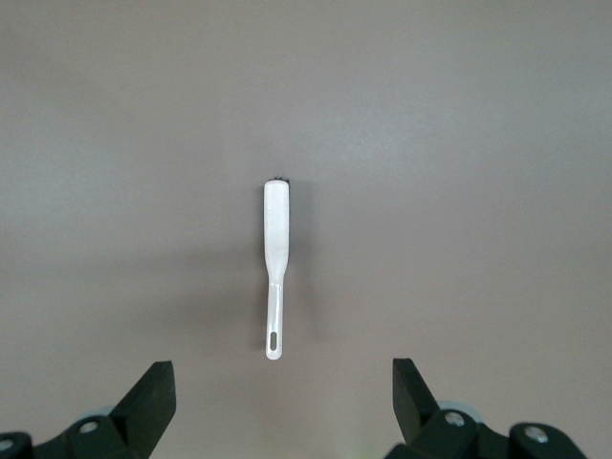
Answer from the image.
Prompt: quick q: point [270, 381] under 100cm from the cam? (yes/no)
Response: yes

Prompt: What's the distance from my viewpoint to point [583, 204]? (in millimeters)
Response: 609mm

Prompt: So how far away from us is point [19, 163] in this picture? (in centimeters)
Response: 60.6cm

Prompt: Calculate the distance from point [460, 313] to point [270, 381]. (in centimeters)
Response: 35.3cm

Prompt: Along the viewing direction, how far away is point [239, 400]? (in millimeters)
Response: 660mm

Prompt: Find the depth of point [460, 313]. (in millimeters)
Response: 636mm

